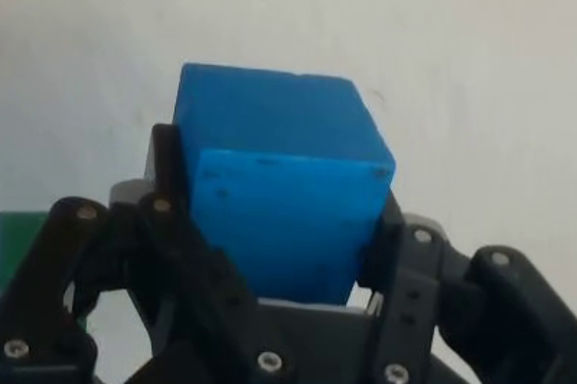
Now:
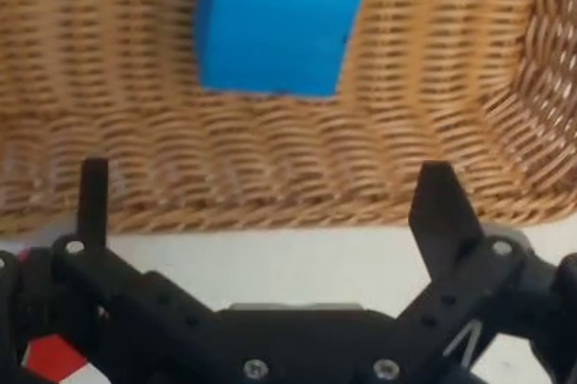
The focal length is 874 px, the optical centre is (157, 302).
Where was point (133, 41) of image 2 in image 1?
out of view
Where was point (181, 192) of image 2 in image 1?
out of view
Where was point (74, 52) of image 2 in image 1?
out of view
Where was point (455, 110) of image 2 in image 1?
out of view
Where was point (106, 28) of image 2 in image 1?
out of view
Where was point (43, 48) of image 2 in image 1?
out of view
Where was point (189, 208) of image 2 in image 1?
out of view
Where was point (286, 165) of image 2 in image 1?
out of view
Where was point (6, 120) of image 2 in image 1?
out of view
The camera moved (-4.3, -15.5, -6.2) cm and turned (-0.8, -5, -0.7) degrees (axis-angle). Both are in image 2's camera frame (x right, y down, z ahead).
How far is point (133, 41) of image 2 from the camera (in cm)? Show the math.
Same point in image 1: out of view, so can't triangulate
Depth by eye ≈ 36.1 cm
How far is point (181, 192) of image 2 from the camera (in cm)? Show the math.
Same point in image 1: out of view, so can't triangulate
Depth by eye ≈ 36.5 cm
